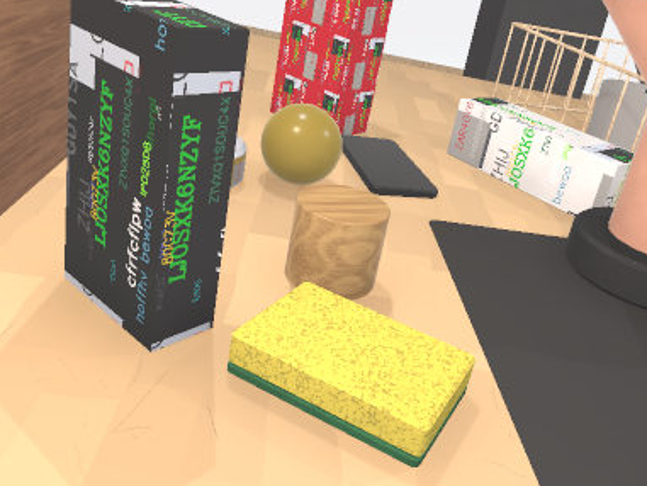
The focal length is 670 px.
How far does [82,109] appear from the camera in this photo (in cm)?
36.1

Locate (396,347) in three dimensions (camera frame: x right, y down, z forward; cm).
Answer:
(4.0, 5.6, 36.3)

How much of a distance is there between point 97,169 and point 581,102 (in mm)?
1044

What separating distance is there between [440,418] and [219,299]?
16.2cm

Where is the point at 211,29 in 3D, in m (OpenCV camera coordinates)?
(-0.050, -0.096, 0.304)

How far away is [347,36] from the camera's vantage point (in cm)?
68.8

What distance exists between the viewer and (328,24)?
2.300 feet

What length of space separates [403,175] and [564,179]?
0.165m

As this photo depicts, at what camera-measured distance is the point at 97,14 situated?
33.2cm

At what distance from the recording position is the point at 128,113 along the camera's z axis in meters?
0.333

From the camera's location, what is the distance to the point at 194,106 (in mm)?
316

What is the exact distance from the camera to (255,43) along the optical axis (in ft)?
3.688

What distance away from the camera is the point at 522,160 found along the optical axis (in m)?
0.691
